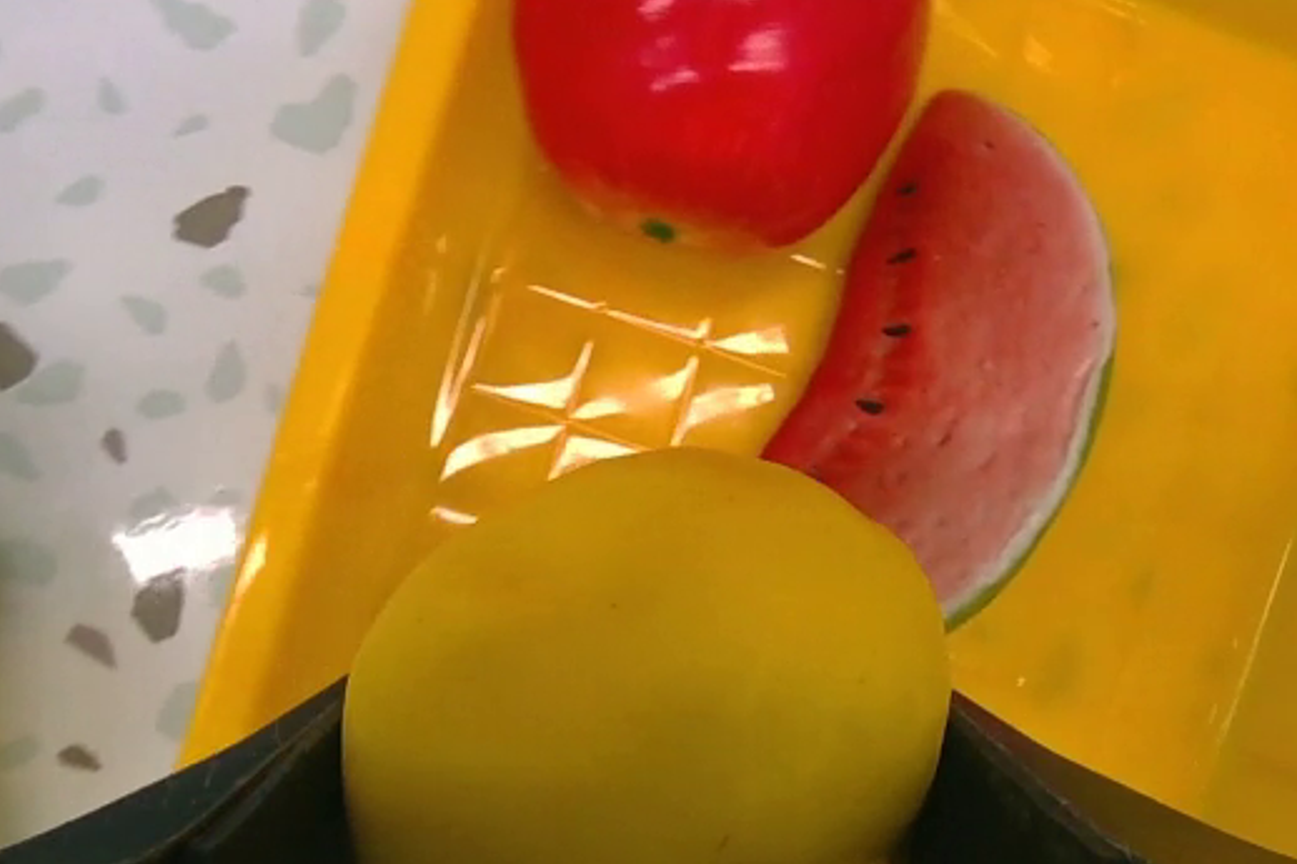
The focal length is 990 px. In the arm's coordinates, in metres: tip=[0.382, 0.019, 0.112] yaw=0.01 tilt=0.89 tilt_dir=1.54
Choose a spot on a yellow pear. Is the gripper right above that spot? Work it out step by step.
Yellow pear: at (649, 740)
Going straight down, the gripper lands at: (646, 697)
Gap right in the picture ≈ -0.001 m
Gap up in the picture ≈ 0.001 m
Picture right, in the arm's axes = (cos(yaw), sin(yaw)) = (cos(0.01), sin(0.01)) = (1.000, 0.010)
Picture up, in the arm's axes = (-sin(yaw), cos(yaw)) = (-0.010, 1.000)
Move = gap right × picture right + gap up × picture up = -0.001 × (1.000, 0.010) + 0.001 × (-0.010, 1.000) = (-0.001, 0.001) m
Target = tip + move = (0.382, 0.019) + (-0.001, 0.001) = (0.381, 0.020) m
Length of the move = √((-0.001)² + 0.001²) = 0.001 m
Lined up (within 0.02 m)? 0.001 < 0.02, so yes
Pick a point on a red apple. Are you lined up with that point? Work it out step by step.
Red apple: at (712, 76)
Going straight down, the gripper lands at: (646, 697)
Gap right in the picture ≈ 0.013 m
Gap up in the picture ≈ 0.105 m
Picture right, in the arm's axes = (cos(yaw), sin(yaw)) = (cos(0.01), sin(0.01)) = (1.000, 0.010)
Picture up, in the arm's axes = (-sin(yaw), cos(yaw)) = (-0.010, 1.000)
Move = gap right × picture right + gap up × picture up = 0.013 × (1.000, 0.010) + 0.105 × (-0.010, 1.000) = (0.012, 0.105) m
Target = tip + move = (0.382, 0.019) + (0.012, 0.105) = (0.394, 0.124) m
Length of the move = √(0.012² + 0.105²) = 0.106 m
Lined up (within 0.02 m)? 0.106 ≥ 0.02, so no
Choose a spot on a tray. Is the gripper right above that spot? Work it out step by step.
Tray: at (1238, 589)
Going straight down, the gripper lands at: (646, 697)
Gap right in the picture ≈ 0.156 m
Gap up in the picture ≈ 0.015 m
Picture right, in the arm's axes = (cos(yaw), sin(yaw)) = (cos(0.01), sin(0.01)) = (1.000, 0.010)
Picture up, in the arm's axes = (-sin(yaw), cos(yaw)) = (-0.010, 1.000)
Move = gap right × picture right + gap up × picture up = 0.156 × (1.000, 0.010) + 0.015 × (-0.010, 1.000) = (0.156, 0.017) m
Target = tip + move = (0.382, 0.019) + (0.156, 0.017) = (0.538, 0.036) m
Length of the move = √(0.156² + 0.017²) = 0.157 m
Lined up (within 0.02 m)? 0.157 ≥ 0.02, so no
